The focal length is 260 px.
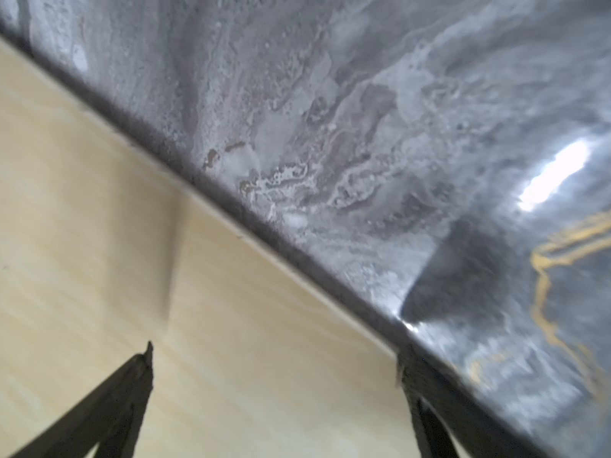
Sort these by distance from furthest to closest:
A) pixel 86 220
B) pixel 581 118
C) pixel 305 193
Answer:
pixel 86 220
pixel 305 193
pixel 581 118

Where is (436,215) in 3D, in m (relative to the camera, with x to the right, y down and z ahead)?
(0.043, -0.004, 0.091)

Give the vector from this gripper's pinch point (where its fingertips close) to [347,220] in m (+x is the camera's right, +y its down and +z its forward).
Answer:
(0.025, -0.052, 0.005)

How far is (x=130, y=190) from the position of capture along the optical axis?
0.117 meters

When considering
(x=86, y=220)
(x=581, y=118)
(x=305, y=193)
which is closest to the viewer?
(x=581, y=118)

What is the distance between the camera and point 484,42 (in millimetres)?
71

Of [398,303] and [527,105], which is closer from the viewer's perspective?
[527,105]

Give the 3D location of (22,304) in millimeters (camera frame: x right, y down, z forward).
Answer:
(-172, 43, 139)

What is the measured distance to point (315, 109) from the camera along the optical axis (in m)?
0.088

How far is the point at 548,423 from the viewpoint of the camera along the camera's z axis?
0.109 m

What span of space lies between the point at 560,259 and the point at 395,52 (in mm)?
75

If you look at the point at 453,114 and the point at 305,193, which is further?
the point at 305,193

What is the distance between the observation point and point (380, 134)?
8.5 cm

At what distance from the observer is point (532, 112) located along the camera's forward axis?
0.241 ft

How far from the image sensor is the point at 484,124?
3.03 inches

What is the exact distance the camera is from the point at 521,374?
0.105 meters

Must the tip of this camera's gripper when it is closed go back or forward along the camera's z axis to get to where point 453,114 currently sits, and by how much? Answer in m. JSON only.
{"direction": "back", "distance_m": 0.017}

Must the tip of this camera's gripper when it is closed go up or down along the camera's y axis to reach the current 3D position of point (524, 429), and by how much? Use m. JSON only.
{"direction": "down", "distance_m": 0.026}

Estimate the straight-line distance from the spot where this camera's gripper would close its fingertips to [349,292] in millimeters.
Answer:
41

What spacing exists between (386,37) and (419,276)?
0.075 m

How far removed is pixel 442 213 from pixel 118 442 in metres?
0.125

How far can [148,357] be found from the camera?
0.448 feet

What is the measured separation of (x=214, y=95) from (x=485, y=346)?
0.137 meters

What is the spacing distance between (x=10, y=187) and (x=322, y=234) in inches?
6.69

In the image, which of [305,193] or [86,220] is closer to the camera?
[305,193]

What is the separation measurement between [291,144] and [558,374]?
120 millimetres

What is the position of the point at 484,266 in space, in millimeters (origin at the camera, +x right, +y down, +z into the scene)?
(59, 11, 93)
